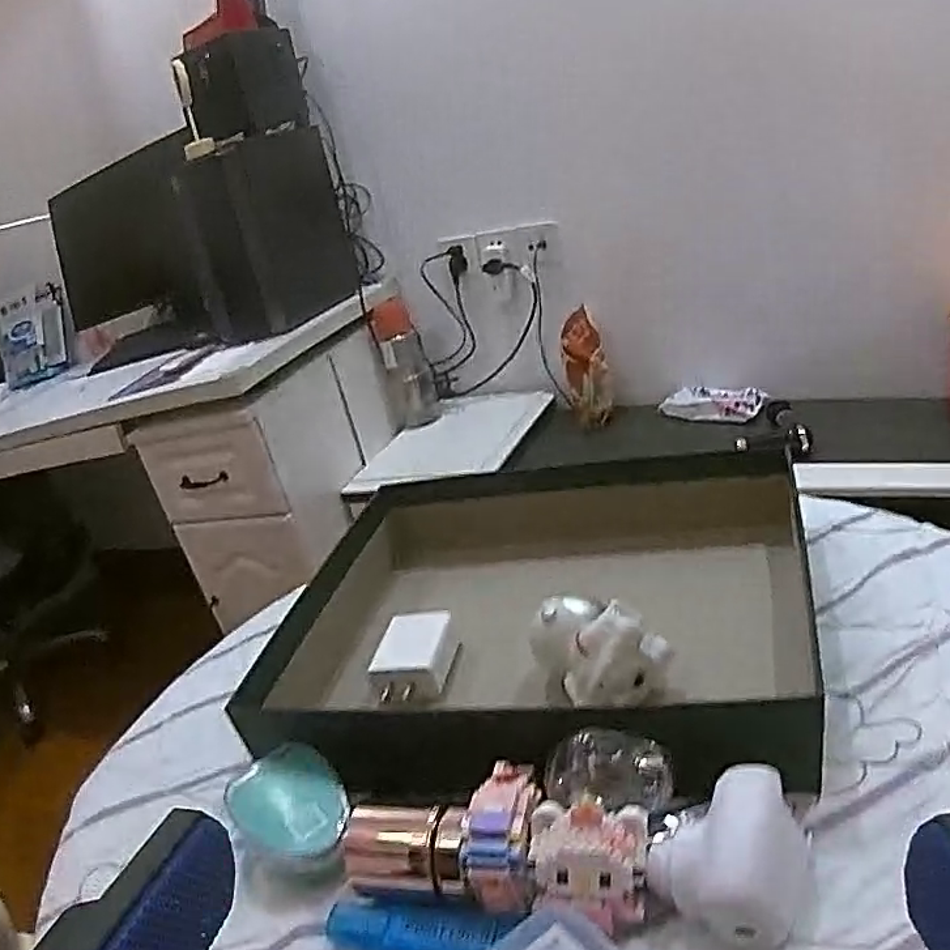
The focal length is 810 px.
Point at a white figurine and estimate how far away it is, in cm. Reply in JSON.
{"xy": [600, 650], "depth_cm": 37.4}
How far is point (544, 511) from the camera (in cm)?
54.0
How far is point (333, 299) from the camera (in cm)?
145.3
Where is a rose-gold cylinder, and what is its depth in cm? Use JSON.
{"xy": [390, 846], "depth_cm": 30.5}
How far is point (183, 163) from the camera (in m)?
1.171
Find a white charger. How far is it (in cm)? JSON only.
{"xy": [413, 654], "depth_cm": 43.3}
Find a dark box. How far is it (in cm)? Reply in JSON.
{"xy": [528, 735], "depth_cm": 33.8}
